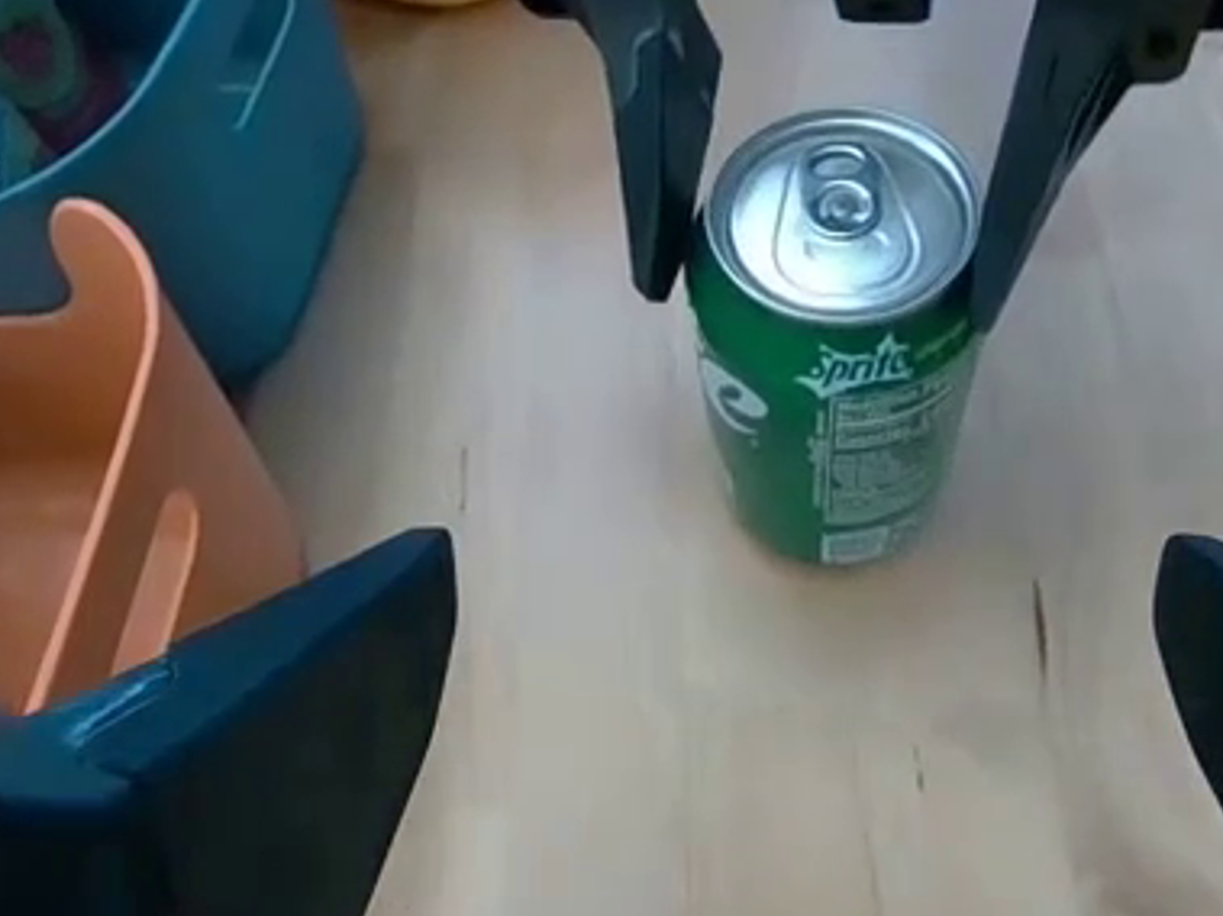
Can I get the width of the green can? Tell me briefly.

Maybe 57 mm.

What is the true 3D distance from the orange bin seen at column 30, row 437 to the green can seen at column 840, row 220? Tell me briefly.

253 mm

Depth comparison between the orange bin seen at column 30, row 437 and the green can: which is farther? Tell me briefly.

That would be the orange bin.

